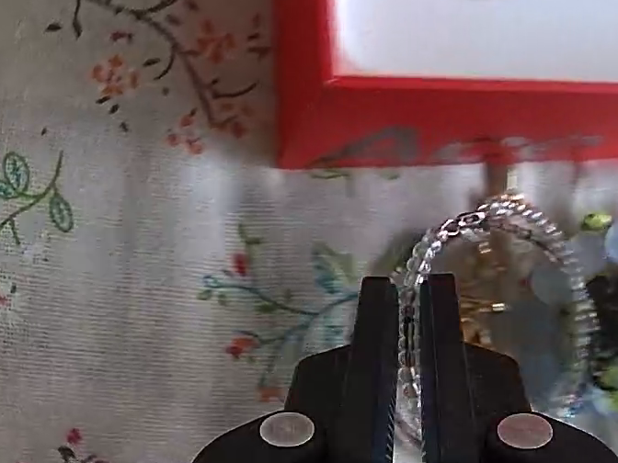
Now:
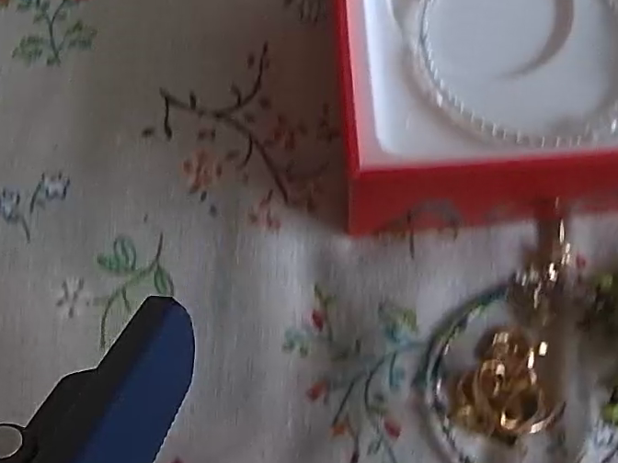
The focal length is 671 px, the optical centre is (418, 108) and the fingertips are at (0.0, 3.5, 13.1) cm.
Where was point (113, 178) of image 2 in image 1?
[8, 81]
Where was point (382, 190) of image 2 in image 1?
[341, 103]
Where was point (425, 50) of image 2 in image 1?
out of view
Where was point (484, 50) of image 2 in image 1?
out of view
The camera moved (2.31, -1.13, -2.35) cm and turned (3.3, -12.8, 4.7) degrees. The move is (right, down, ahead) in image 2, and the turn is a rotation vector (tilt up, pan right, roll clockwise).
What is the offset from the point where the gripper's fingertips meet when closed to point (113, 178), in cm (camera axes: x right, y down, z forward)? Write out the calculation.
Match in image 1: (8, 81)
Lens distortion: too large to triangulate
Estimated depth ≈ 17.6 cm
Right of the camera ≈ -8.7 cm
Down from the camera ≈ 2.0 cm
Offset = (right, down, depth) − fingertips = (-8.7, 2.0, 17.6) − (0.0, 3.5, 13.1) = (-8.7, -1.5, 4.5) cm
Would closing now pinch that exact spot? no
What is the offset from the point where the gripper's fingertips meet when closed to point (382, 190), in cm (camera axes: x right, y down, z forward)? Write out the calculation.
Match in image 1: (341, 103)
Lens distortion: small
Without the rotation = (341, 103) rotated by (-3.3, 12.8, -4.7) degrees = (493, 142)
Disparity in x = 493 − 382 = 111 px
Pixels from centre = 493 − 418 = 75 px
Depth = (focal length × move right − pixels from centre × move ahead) / disparity = (671 × 2.31 − 75 × (-2.35)) / 111 = (1550.01 − (-176.25)) / 111 = 1726.26 / 111 = 15.6 cm
Right of the camera = (x − centre x) × depth / focal length = (382 − 418) × 15.6 / 671 = -0.8 cm
Down from the camera = (y − centre y) × depth / focal length = (190 − 108) × 15.6 / 671 = 1.9 cm
Offset = (right, down, depth) − fingertips = (-0.8, 1.9, 15.6) − (0.0, 3.5, 13.1) = (-0.8, -1.6, 2.5) cm
Would closing now pinch that exact spot? no
